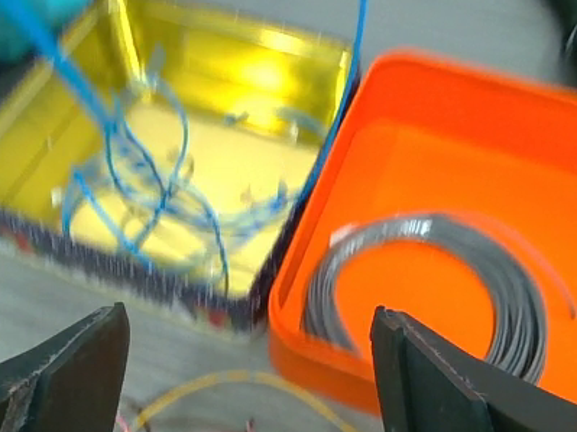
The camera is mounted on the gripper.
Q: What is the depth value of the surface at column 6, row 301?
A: From the lens, the surface at column 6, row 301 is about 29.2 cm away.
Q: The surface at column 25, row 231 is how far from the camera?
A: From where the picture was taken, the surface at column 25, row 231 is about 26.9 cm away.
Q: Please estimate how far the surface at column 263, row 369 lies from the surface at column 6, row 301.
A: Straight-line distance, the surface at column 263, row 369 to the surface at column 6, row 301: 14.3 cm.
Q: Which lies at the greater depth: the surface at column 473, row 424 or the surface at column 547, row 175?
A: From the camera's viewpoint, the farther of the surface at column 473, row 424 and the surface at column 547, row 175 is the surface at column 547, row 175.
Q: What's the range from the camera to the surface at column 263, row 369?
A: The surface at column 263, row 369 has a depth from the camera of 27.7 cm.
